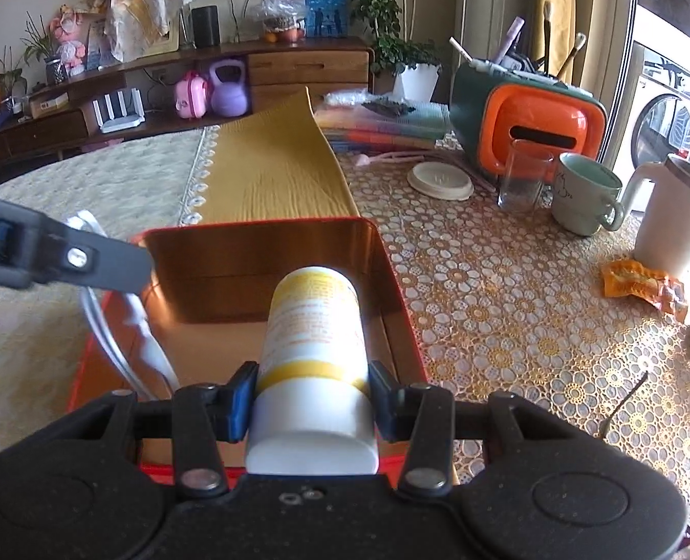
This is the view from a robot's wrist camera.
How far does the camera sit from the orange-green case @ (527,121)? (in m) 0.392 m
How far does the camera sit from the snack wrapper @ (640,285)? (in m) 0.304 m
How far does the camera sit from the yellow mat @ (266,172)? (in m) 0.458 m
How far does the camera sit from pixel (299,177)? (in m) 0.451 m
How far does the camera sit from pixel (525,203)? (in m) 0.420 m
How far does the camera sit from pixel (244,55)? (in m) 1.370 m
